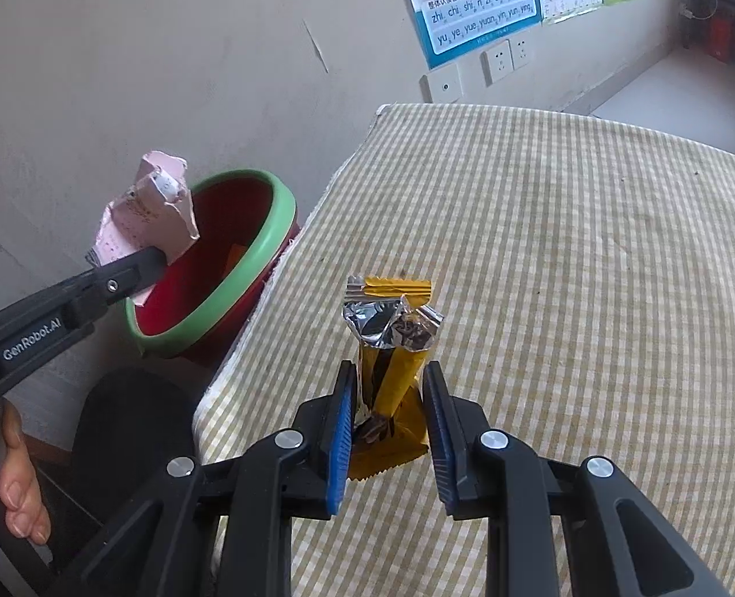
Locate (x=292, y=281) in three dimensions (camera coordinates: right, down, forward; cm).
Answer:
(-6.7, -1.5, 31.1)

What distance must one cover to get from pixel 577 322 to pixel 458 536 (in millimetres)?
154

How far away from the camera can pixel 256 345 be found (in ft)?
0.944

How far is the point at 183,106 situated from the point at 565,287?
0.515 metres

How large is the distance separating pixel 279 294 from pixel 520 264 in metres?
0.201

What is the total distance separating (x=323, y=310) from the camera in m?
0.282

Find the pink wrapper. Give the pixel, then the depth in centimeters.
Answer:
(149, 215), 14.3 centimeters

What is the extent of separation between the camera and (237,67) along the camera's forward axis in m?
0.408

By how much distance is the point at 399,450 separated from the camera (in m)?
0.110

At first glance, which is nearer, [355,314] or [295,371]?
[355,314]

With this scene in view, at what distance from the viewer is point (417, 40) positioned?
0.514 meters

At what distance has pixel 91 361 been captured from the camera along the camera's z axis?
55.5 cm

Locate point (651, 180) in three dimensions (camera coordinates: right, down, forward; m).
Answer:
(0.256, -0.105, 0.232)

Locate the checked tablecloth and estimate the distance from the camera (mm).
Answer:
(587, 273), 218 mm

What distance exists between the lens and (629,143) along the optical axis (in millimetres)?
261

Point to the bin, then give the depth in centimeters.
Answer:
[264,238], 30.2 centimeters

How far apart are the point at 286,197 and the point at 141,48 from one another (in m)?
0.320

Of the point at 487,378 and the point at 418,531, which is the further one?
the point at 487,378

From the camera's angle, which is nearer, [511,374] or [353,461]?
[353,461]

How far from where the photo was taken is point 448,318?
24.1 cm
